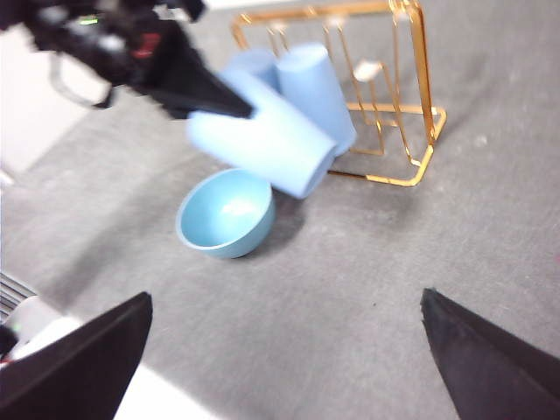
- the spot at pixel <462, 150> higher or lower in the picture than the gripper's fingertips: higher
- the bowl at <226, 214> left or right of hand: left
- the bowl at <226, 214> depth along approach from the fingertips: 365 millimeters
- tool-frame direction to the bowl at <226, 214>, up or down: down
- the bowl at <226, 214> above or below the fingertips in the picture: above
